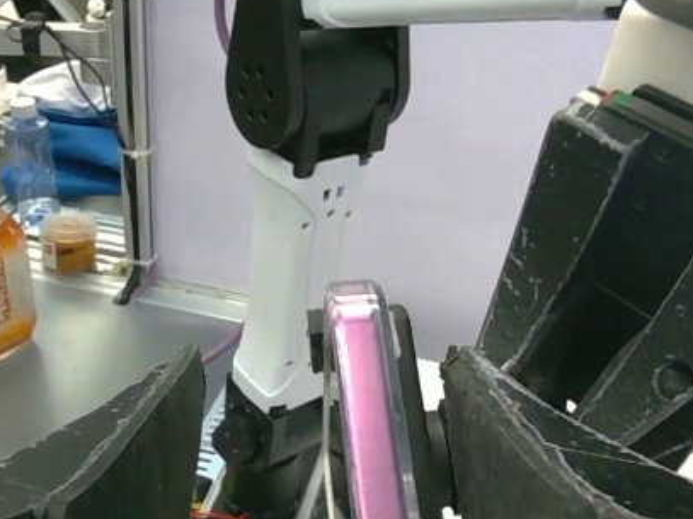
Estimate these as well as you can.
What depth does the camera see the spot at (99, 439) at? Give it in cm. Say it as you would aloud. nine centimetres
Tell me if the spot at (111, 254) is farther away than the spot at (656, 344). yes
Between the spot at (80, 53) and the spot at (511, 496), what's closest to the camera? the spot at (511, 496)
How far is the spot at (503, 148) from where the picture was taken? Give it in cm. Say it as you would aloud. seventy-seven centimetres
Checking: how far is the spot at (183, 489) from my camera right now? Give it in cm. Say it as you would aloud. twelve centimetres
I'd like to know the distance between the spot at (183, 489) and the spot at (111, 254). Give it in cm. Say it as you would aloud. eighty-nine centimetres
